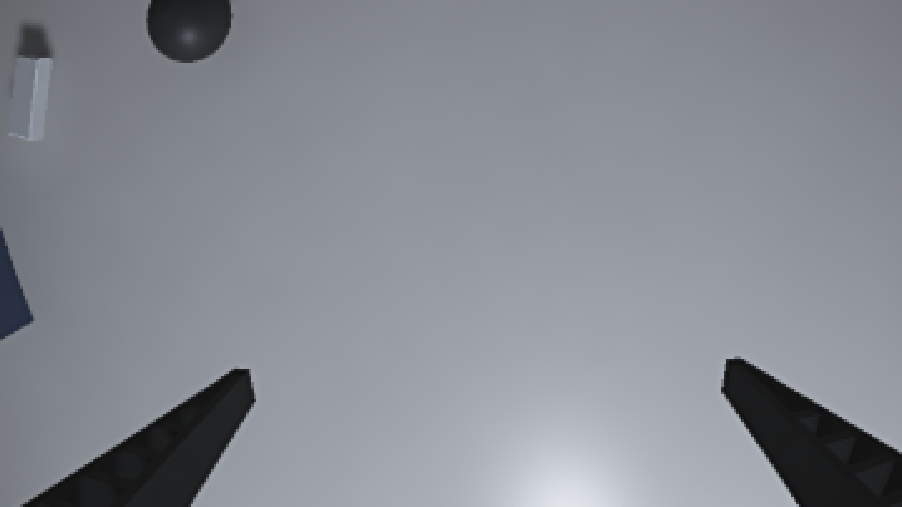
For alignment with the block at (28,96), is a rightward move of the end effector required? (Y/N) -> N
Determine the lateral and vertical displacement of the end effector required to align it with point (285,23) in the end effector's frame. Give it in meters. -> 0.083 m to the left; 0.094 m up
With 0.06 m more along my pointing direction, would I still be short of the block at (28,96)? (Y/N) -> Y
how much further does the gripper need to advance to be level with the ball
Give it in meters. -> About 0.080 m
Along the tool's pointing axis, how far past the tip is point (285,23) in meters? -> About 0.114 m
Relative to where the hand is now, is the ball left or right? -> Left
